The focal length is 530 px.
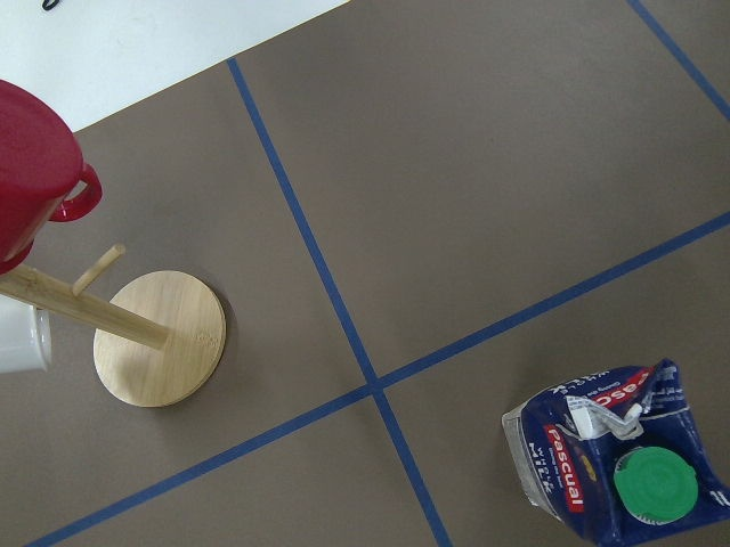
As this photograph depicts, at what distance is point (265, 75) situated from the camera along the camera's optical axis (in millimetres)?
576

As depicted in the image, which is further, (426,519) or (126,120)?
(126,120)

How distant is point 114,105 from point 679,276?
71.0 cm

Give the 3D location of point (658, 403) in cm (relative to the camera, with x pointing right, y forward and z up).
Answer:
(13.6, 24.6, -5.9)

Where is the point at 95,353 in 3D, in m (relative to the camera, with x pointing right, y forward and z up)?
(-0.251, 0.493, -0.072)

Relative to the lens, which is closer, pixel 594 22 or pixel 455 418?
pixel 455 418

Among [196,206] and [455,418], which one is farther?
[196,206]

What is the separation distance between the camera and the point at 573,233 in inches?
18.59

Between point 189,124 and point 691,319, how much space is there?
0.517m

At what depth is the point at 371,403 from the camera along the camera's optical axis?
45.4 centimetres

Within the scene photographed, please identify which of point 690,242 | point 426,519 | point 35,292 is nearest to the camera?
point 35,292

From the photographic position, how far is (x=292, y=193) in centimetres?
52.7

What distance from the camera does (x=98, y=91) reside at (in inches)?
29.18

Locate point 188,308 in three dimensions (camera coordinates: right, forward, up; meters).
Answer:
(-0.164, 0.492, -0.029)

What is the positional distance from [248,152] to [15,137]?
324 mm

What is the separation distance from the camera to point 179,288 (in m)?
0.499

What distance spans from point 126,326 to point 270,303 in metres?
0.125

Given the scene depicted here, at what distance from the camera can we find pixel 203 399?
477mm

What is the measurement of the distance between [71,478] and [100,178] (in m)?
0.302

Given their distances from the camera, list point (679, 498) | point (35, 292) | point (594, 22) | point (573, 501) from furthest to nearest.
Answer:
point (594, 22)
point (35, 292)
point (573, 501)
point (679, 498)

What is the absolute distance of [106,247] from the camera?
0.540 meters

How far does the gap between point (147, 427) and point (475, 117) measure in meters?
0.424

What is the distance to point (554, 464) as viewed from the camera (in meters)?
0.295
